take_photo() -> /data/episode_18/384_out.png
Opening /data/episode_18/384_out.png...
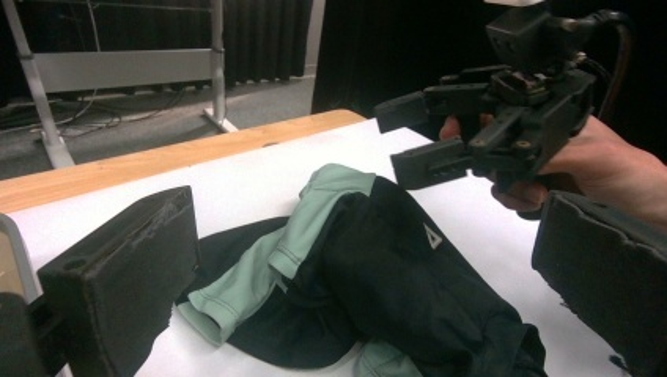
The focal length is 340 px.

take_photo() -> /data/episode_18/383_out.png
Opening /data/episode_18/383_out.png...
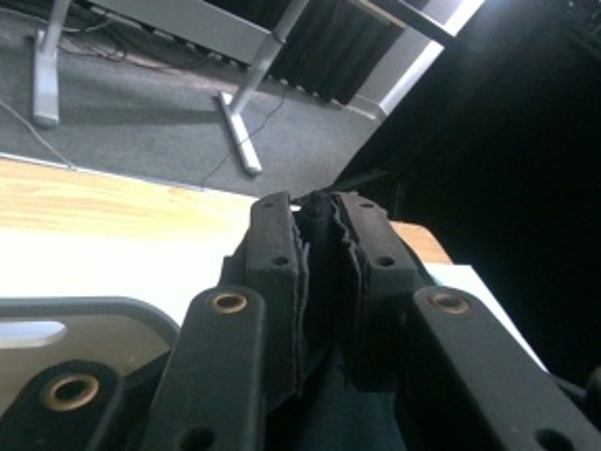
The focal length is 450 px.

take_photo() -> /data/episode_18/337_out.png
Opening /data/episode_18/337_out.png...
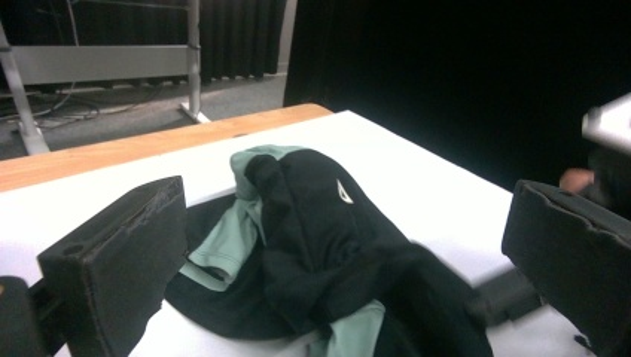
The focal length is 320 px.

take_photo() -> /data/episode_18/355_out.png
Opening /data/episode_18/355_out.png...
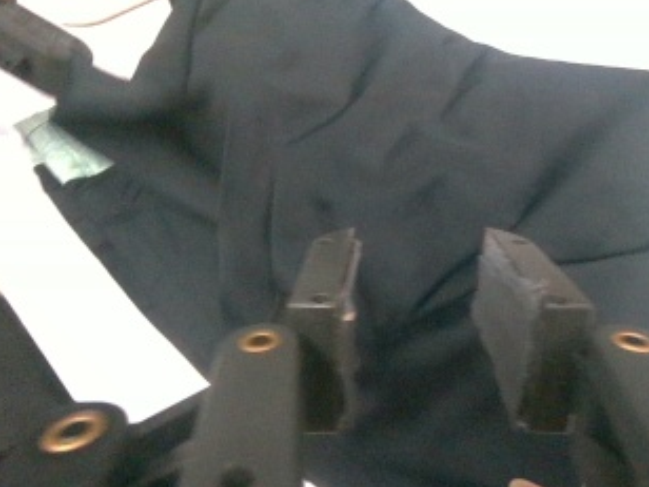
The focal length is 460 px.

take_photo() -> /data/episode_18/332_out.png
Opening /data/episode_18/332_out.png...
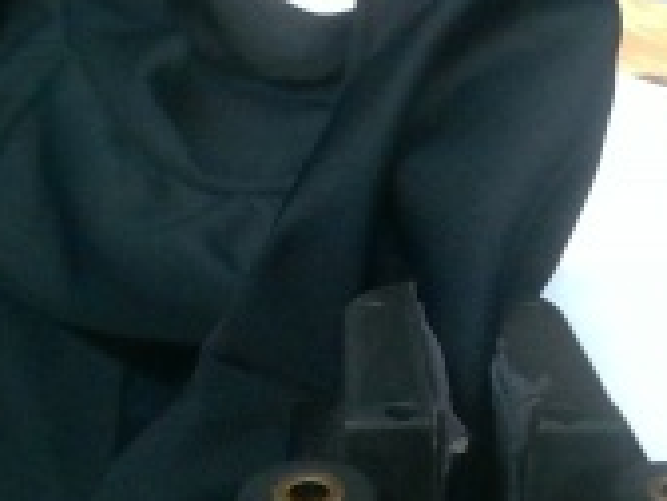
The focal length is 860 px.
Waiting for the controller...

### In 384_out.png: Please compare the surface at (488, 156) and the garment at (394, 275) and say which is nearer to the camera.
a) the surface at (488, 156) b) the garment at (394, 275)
a

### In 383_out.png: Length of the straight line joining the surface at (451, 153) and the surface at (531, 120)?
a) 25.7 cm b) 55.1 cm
a

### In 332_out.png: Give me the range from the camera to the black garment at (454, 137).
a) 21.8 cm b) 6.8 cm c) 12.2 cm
c

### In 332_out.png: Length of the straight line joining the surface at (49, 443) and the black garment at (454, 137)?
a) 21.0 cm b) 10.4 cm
b

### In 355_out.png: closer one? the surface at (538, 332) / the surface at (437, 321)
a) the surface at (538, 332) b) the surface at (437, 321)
a

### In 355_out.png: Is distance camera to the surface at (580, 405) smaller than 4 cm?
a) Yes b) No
b

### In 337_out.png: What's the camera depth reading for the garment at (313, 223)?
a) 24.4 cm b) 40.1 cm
a

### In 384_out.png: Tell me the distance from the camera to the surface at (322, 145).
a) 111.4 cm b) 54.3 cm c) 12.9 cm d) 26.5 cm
b

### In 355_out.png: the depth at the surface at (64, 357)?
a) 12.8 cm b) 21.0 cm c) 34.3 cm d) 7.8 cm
b

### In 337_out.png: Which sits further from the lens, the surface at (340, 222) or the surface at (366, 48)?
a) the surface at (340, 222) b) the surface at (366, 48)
b

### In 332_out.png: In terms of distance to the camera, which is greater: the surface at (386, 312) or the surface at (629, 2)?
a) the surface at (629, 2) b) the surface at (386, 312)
a

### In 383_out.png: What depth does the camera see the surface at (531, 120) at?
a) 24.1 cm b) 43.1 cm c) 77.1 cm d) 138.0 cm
d

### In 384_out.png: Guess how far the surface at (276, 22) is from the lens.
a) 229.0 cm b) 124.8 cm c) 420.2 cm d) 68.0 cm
a

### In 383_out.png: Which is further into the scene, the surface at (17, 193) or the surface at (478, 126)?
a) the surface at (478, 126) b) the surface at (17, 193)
a

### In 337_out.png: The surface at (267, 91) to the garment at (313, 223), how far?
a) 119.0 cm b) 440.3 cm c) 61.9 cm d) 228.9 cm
d

